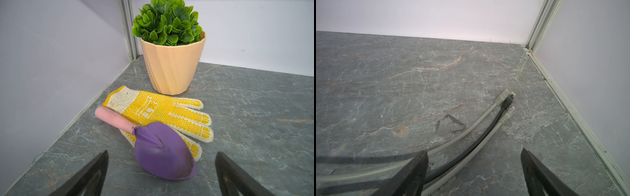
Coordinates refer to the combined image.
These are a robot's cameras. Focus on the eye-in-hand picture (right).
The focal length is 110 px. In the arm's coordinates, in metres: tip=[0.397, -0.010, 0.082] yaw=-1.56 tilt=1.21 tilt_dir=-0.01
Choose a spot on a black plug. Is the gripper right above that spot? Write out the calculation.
Black plug: at (508, 100)
Spot straight below the gripper: (469, 172)
Error right in the picture ≈ 0.072 m
Error up in the picture ≈ 0.109 m
Picture right, in the arm's axes = (cos(yaw), sin(yaw)) = (cos(-1.56), sin(-1.56)) = (0.011, -1.000)
Picture up, in the arm's axes = (-sin(yaw), cos(yaw)) = (1.000, 0.011)
Move = error right * picture right + error up * picture up = 0.072 * (0.011, -1.000) + 0.109 * (1.000, 0.011) = (0.110, -0.071) m
New position = tip + move = (0.397, -0.010) + (0.110, -0.071) = (0.507, -0.081) m
Length of the move = sqrt(0.110^2 + (-0.071)^2) = 0.131 m
Lined up (within 0.02 m)? 0.131 >= 0.02, so no
